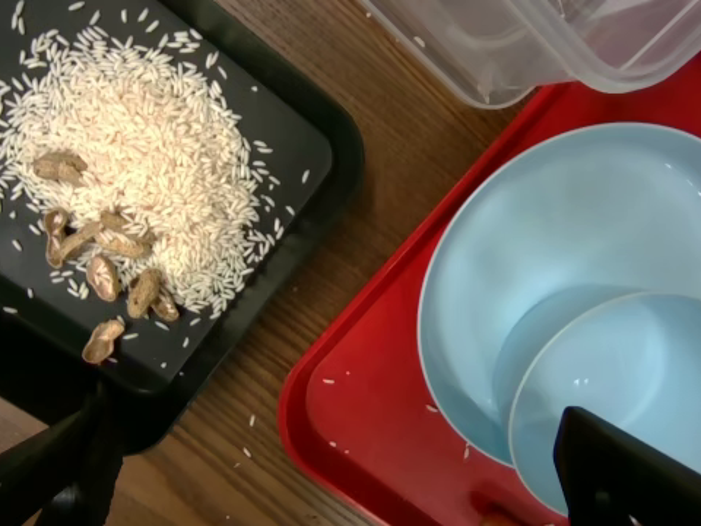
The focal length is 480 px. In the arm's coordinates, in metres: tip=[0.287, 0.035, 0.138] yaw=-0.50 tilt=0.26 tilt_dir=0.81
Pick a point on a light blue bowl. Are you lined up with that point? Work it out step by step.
Light blue bowl: pixel (650, 363)
Spot straight below the gripper: (316, 270)
Gap right in the picture ≈ 0.185 m
Gap up in the picture ≈ -0.054 m
Picture right, in the arm's axes = (cos(yaw), sin(yaw)) = (cos(-0.50), sin(-0.50)) = (0.878, -0.479)
Picture up, in the arm's axes = (-sin(yaw), cos(yaw)) = (0.479, 0.878)
Move = gap right * picture right + gap up * picture up = 0.185 * (0.878, -0.479) + (-0.054) * (0.479, 0.878) = (0.137, -0.136) m
Target = tip + move = (0.287, 0.035) + (0.137, -0.136) = (0.424, -0.101) m
Distance to move = sqrt(0.137^2 + (-0.136)^2) = 0.193 m
Lined up (within 0.02 m)? 0.193 >= 0.02, so no
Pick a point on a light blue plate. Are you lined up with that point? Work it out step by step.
Light blue plate: pixel (621, 206)
Spot straight below the gripper: (316, 270)
Gap right in the picture ≈ 0.158 m
Gap up in the picture ≈ 0.033 m
Picture right, in the arm's axes = (cos(yaw), sin(yaw)) = (cos(-0.50), sin(-0.50)) = (0.878, -0.479)
Picture up, in the arm's axes = (-sin(yaw), cos(yaw)) = (0.479, 0.878)
Move = gap right * picture right + gap up * picture up = 0.158 * (0.878, -0.479) + 0.033 * (0.479, 0.878) = (0.155, -0.047) m
Target = tip + move = (0.287, 0.035) + (0.155, -0.047) = (0.442, -0.012) m
Distance to move = sqrt(0.155^2 + (-0.047)^2) = 0.162 m
Lined up (within 0.02 m)? 0.162 >= 0.02, so no
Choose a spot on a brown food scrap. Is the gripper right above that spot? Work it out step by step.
Brown food scrap: pixel (98, 349)
Spot straight below the gripper: (316, 270)
Gap right in the picture ≈ -0.110 m
Gap up in the picture ≈ -0.040 m
Picture right, in the arm's axes = (cos(yaw), sin(yaw)) = (cos(-0.50), sin(-0.50)) = (0.878, -0.479)
Picture up, in the arm's axes = (-sin(yaw), cos(yaw)) = (0.479, 0.878)
Move = gap right * picture right + gap up * picture up = -0.110 * (0.878, -0.479) + (-0.040) * (0.479, 0.878) = (-0.116, 0.018) m
Target = tip + move = (0.287, 0.035) + (-0.116, 0.018) = (0.171, 0.053) m
Distance to move = sqrt((-0.116)^2 + 0.018^2) = 0.117 m
Lined up (within 0.02 m)? 0.117 >= 0.02, so no
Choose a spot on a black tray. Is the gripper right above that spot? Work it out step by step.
Black tray: pixel (10, 363)
Spot straight below the gripper: (316, 270)
Gap right in the picture ≈ -0.144 m
Gap up in the picture ≈ -0.039 m
Picture right, in the arm's axes = (cos(yaw), sin(yaw)) = (cos(-0.50), sin(-0.50)) = (0.878, -0.479)
Picture up, in the arm's axes = (-sin(yaw), cos(yaw)) = (0.479, 0.878)
Move = gap right * picture right + gap up * picture up = -0.144 * (0.878, -0.479) + (-0.039) * (0.479, 0.878) = (-0.145, 0.035) m
Target = tip + move = (0.287, 0.035) + (-0.145, 0.035) = (0.142, 0.070) m
Distance to move = sqrt((-0.145)^2 + 0.035^2) = 0.149 m
Lined up (within 0.02 m)? 0.149 >= 0.02, so no
